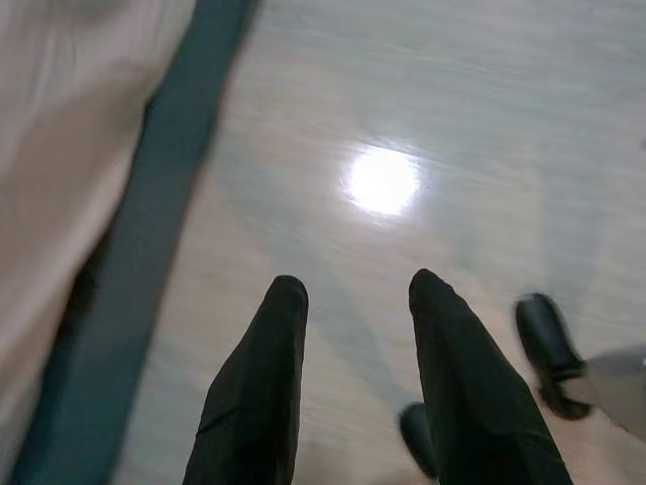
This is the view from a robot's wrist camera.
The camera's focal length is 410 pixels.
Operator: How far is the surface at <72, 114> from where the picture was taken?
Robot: approximately 12.6in
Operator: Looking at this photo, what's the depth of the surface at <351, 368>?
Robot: approximately 24.2in
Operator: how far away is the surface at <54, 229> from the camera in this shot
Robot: approximately 13.0in
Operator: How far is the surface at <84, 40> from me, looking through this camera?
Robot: approximately 12.4in
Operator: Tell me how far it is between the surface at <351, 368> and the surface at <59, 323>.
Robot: approximately 15.2in
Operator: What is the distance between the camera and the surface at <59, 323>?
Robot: approximately 15.0in
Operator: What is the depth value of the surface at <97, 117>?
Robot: approximately 13.5in
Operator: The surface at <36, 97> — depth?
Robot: approximately 11.4in
